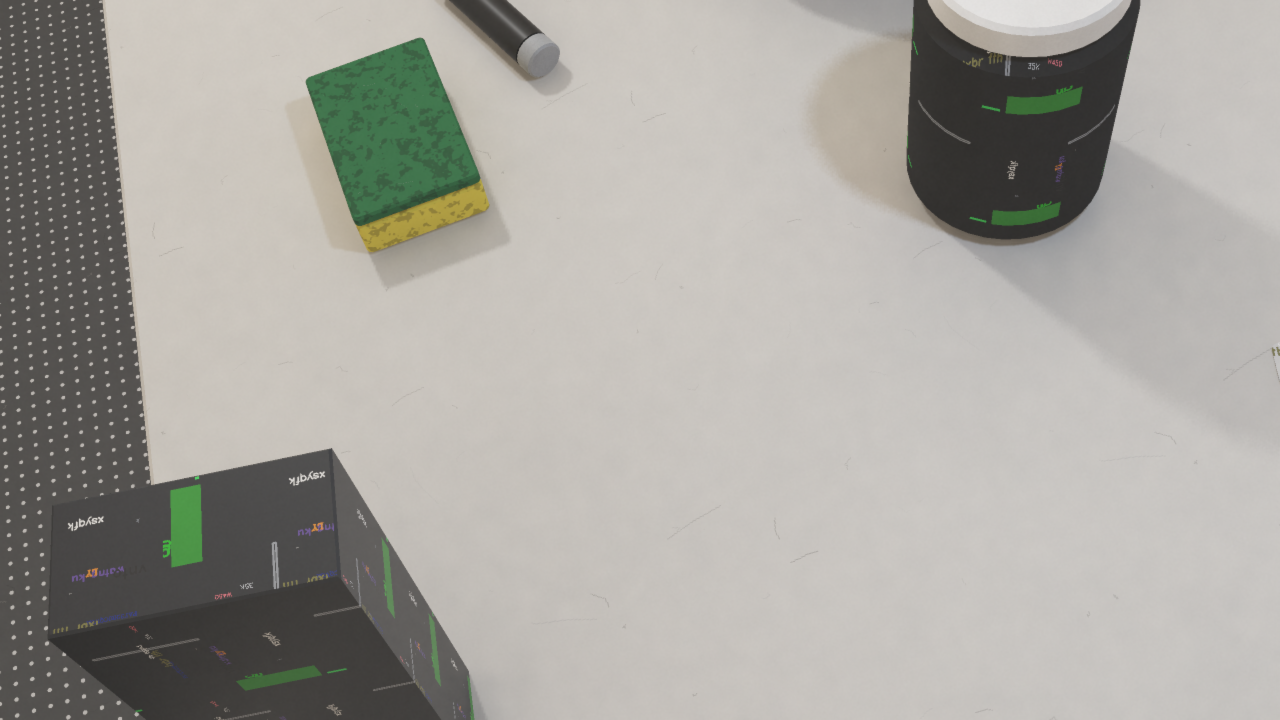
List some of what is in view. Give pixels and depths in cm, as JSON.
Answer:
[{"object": "box", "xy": [249, 601], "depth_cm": 41.2}]

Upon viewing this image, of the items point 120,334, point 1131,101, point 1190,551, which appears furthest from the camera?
point 120,334

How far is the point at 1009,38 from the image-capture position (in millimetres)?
551

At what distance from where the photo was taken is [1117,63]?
57.5 centimetres

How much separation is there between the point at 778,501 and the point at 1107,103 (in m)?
0.195

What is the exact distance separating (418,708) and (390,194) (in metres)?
0.252

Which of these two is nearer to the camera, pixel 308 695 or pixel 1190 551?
pixel 308 695

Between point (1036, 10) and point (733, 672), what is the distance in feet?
0.849

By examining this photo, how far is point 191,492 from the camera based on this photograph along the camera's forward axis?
1.404ft

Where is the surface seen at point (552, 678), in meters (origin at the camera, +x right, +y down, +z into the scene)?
(-0.032, 0.117, 0.580)

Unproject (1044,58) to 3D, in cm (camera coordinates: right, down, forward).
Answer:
(14.3, -10.7, 55.9)

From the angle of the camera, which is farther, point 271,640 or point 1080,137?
point 1080,137

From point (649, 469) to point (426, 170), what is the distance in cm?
16.6

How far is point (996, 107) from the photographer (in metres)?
0.579

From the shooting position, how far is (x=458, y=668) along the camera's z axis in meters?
0.563

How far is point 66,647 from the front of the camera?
0.418 m

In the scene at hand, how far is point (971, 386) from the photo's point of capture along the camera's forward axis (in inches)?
24.46

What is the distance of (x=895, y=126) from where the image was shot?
69.1 centimetres
